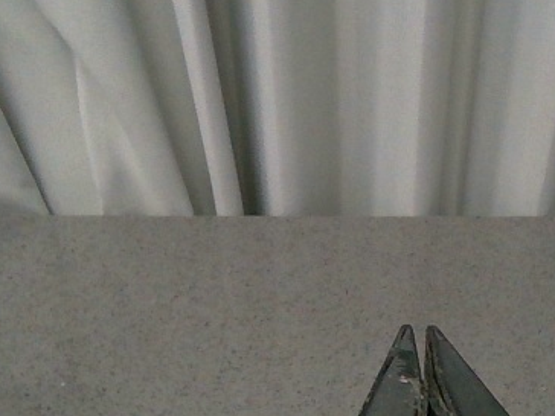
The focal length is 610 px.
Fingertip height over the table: 27.9cm.
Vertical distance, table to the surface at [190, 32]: 19.8cm.
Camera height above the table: 35.1cm.
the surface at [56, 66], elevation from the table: 15.8cm.
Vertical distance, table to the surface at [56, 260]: 0.0cm.
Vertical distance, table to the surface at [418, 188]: 2.6cm.
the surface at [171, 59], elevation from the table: 16.3cm.
